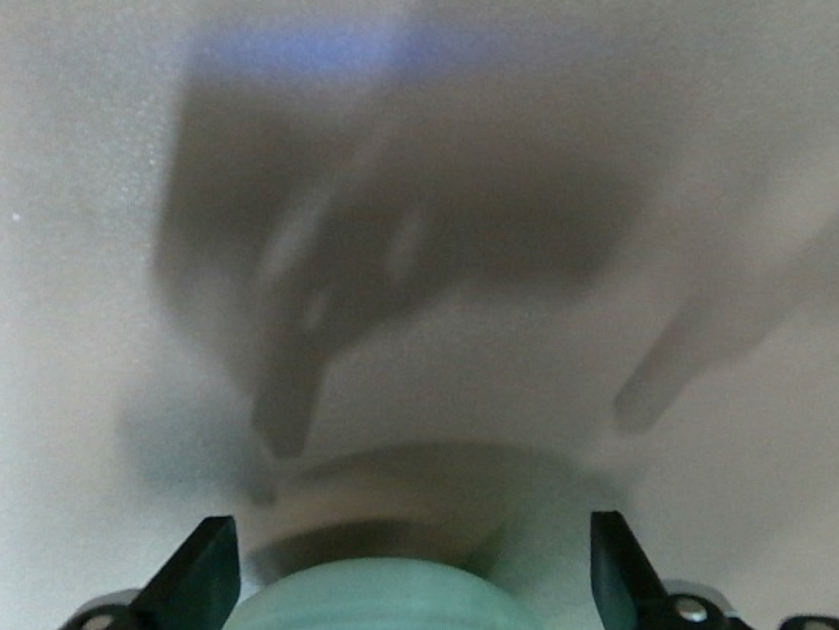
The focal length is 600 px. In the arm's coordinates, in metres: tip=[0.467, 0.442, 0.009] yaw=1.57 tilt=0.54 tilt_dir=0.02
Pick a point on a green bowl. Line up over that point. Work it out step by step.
Green bowl: at (383, 626)
Where the gripper would land: (417, 487)
Gap right in the picture ≈ -0.008 m
Gap up in the picture ≈ -0.007 m
Picture right, in the arm's axes = (cos(yaw), sin(yaw)) = (cos(1.57), sin(1.57)) = (0.001, 1.000)
Picture up, in the arm's axes = (-sin(yaw), cos(yaw)) = (-1.000, 0.001)
Move = gap right × picture right + gap up × picture up = -0.008 × (0.001, 1.000) + (-0.007) × (-1.000, 0.001) = (0.007, -0.008) m
Target = tip + move = (0.467, 0.442) + (0.007, -0.008) = (0.474, 0.434) m
Distance to move = √(0.007² + (-0.008)²) = 0.011 m
Lined up before the move (within 0.02 m)? 0.011 < 0.02, so yes
